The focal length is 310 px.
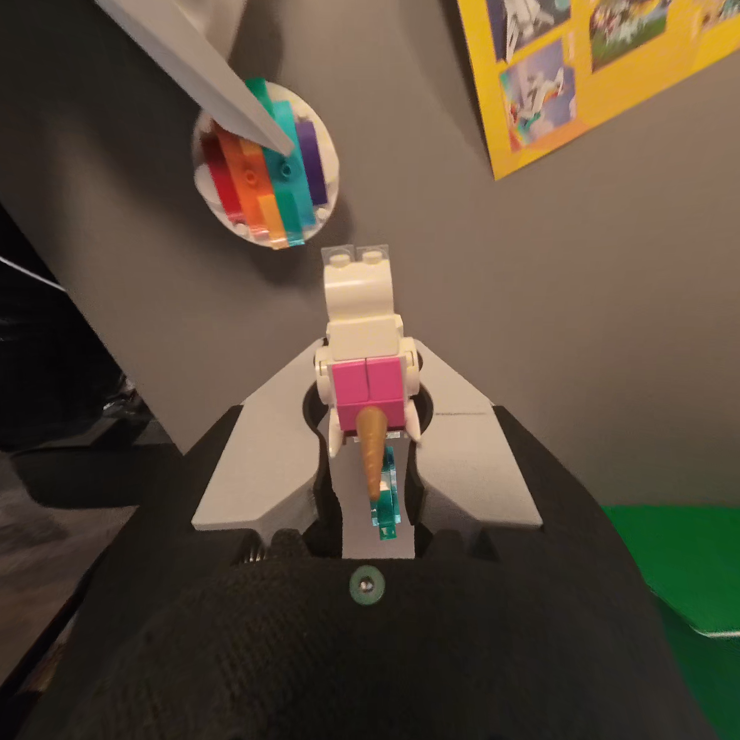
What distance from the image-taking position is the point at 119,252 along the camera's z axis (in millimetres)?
179

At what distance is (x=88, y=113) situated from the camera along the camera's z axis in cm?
15.3

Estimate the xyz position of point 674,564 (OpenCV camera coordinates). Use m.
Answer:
(0.209, 0.134, 0.213)

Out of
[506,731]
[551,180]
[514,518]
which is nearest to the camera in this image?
[506,731]

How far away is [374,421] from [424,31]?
185mm

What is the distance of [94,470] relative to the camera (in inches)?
15.48

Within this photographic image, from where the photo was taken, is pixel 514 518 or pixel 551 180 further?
pixel 551 180

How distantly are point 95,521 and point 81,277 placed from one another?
168.2cm

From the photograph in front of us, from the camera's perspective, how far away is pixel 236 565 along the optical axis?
57 millimetres

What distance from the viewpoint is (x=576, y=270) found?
0.191 metres

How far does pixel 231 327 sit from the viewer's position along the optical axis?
200 mm

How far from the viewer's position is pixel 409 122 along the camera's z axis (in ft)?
0.521

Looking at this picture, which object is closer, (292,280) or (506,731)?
(506,731)

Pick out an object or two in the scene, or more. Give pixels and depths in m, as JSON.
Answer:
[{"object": "white unicorn", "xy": [360, 312], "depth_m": 0.081}, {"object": "yellow instruction booklet", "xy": [600, 80], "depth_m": 0.151}, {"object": "grey table", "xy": [520, 280], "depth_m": 0.193}, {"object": "disc", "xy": [256, 188], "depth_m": 0.139}]

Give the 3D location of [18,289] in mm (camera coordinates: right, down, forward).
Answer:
(-244, -56, 215)

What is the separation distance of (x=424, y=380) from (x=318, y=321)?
0.113 meters

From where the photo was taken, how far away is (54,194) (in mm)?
167

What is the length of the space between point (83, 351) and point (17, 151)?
16.4cm
